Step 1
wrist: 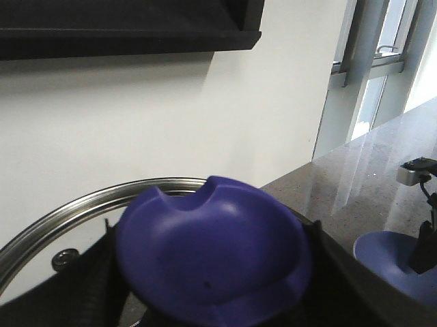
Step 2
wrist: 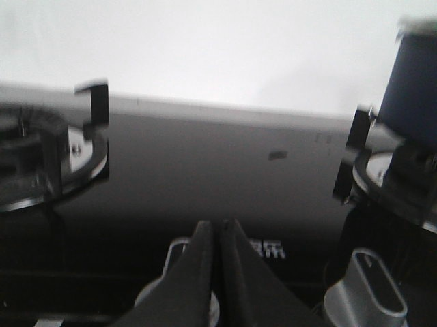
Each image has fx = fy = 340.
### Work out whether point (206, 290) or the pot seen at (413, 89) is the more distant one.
The pot seen at (413, 89).

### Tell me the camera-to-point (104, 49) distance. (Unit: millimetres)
Approx. 516 mm.

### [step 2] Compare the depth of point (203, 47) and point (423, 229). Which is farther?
Point (203, 47).

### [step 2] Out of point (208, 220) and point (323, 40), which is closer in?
Point (208, 220).

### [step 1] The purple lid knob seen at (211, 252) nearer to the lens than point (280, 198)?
Yes.

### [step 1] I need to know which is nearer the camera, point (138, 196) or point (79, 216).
Point (138, 196).

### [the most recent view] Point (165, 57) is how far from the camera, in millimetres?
Approx. 527 mm.

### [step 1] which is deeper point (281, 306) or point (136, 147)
Point (136, 147).

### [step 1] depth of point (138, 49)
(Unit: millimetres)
Approx. 320 mm.

